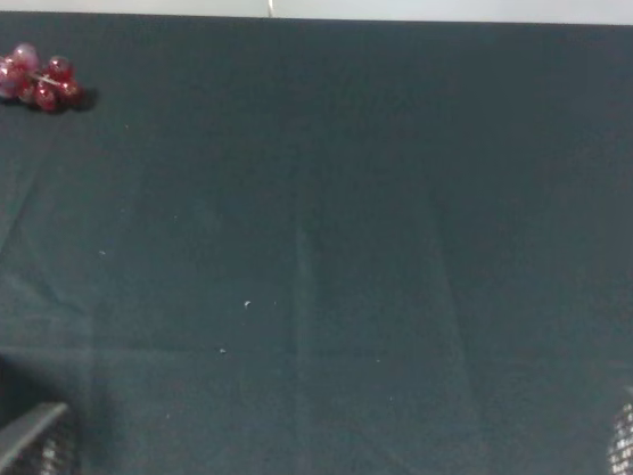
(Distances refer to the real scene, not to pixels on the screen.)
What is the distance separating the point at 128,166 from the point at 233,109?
3.99 inches

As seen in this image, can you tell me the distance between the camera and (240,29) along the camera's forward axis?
0.644 m

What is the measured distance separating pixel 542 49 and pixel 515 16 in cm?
4.8

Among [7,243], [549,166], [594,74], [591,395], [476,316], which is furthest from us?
[594,74]

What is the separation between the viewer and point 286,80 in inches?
23.39

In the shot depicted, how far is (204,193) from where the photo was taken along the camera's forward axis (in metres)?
0.507

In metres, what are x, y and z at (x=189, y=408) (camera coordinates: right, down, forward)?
(-0.073, 0.098, 0.394)

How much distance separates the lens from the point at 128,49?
624mm

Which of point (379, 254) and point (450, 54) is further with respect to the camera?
point (450, 54)

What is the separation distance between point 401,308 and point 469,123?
0.632 feet

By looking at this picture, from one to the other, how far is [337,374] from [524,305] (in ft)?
0.425

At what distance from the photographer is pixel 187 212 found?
494 millimetres

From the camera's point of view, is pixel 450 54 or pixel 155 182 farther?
pixel 450 54

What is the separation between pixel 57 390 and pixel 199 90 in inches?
11.29

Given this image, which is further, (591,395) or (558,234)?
(558,234)

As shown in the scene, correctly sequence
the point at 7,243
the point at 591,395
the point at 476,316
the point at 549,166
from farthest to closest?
the point at 549,166 > the point at 7,243 > the point at 476,316 > the point at 591,395

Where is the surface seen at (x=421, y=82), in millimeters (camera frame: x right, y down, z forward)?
(90, -132, 591)

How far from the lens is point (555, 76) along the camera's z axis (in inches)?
23.37

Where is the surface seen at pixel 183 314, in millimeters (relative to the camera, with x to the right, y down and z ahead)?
(-85, 49, 436)

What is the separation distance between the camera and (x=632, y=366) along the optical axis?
1.345ft

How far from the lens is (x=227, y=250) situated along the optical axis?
0.471 m

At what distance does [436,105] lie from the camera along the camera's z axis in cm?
57.1

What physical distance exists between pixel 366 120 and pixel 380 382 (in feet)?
0.784
